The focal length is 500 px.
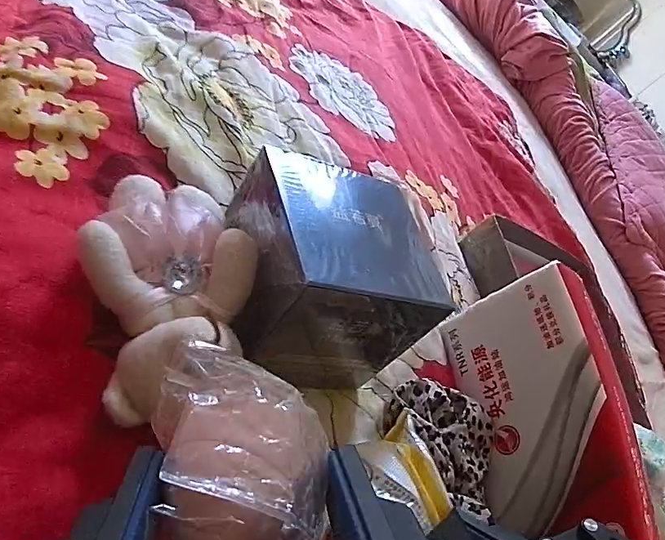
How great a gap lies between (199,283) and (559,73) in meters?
1.115

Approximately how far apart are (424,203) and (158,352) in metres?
0.266

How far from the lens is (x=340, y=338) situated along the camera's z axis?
19.3 cm

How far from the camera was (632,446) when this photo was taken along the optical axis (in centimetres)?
23.0

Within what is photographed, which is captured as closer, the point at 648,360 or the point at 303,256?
the point at 303,256

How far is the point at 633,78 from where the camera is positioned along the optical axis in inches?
97.73

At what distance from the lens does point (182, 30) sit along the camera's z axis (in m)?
0.321

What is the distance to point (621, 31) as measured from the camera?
2.572m

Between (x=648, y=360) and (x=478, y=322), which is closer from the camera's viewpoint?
(x=478, y=322)

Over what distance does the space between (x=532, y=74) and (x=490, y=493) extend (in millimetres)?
1028

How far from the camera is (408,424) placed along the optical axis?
0.193 meters

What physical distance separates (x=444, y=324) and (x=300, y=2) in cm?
37.3

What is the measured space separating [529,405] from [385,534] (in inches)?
7.65

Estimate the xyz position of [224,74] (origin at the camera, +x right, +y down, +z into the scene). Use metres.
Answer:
(-0.067, -0.132, 0.313)

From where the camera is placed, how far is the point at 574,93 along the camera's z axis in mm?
999

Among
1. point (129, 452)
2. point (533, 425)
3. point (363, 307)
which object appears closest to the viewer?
point (129, 452)

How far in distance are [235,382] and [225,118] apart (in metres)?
0.207

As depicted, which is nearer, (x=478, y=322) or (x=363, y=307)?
(x=363, y=307)

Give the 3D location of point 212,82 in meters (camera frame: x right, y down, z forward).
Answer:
(-0.070, -0.118, 0.290)

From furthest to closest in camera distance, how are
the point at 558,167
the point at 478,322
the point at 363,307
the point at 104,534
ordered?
the point at 558,167
the point at 478,322
the point at 363,307
the point at 104,534

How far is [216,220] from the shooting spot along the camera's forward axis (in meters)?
0.195

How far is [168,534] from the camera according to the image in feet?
0.288

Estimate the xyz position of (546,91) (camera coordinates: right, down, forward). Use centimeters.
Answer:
(48.7, -40.1, 100.0)
